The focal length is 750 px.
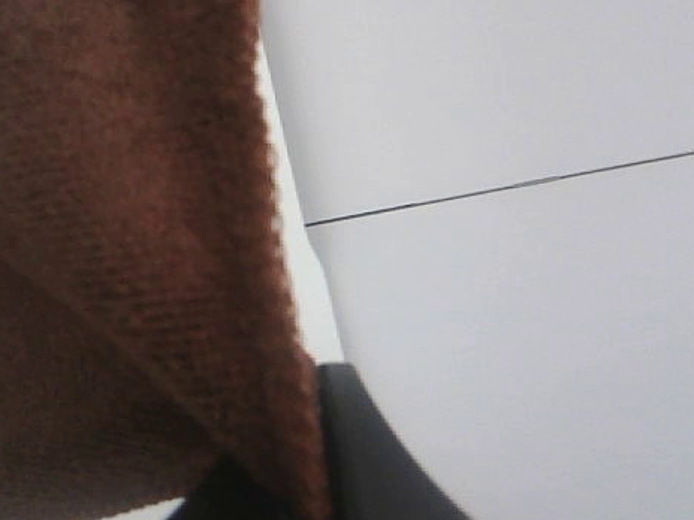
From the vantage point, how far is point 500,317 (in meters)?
0.72

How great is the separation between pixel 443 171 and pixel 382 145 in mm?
62

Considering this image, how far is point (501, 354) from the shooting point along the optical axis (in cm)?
73.8

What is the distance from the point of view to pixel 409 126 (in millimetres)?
688

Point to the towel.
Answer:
[56, 223]

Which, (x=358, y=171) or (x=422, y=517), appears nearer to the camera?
(x=422, y=517)

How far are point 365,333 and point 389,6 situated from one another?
0.32m

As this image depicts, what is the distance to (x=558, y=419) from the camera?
0.74m

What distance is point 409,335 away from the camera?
0.76 meters

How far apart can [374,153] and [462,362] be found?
0.23 meters

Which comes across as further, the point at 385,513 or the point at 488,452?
the point at 488,452

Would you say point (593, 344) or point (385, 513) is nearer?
point (385, 513)

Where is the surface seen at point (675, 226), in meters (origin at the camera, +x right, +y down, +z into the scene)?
(0.278, -0.029, 0.654)

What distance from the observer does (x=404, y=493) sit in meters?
0.08

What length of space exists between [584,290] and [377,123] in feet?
0.79

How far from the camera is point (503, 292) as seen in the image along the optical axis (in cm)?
71.6

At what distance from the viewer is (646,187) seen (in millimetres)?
650

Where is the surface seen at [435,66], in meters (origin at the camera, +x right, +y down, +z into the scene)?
(0.079, -0.172, 0.662)
